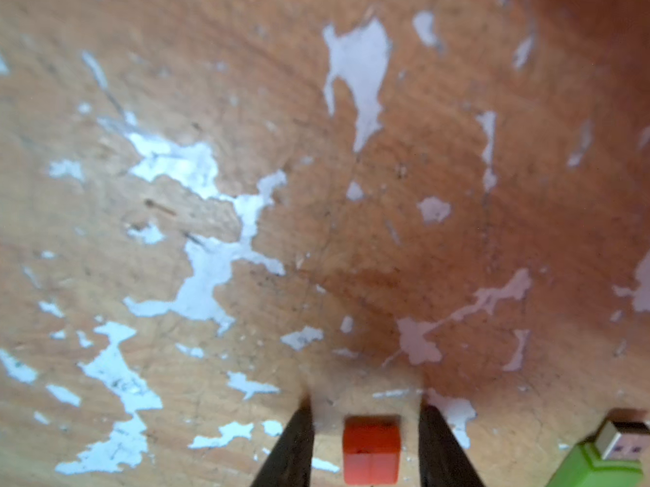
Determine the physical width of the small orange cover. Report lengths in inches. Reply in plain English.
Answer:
Side to side, the width of the small orange cover is about 0.7 inches.
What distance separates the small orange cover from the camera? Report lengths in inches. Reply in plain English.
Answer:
The small orange cover is at a depth of 3.8 inches.
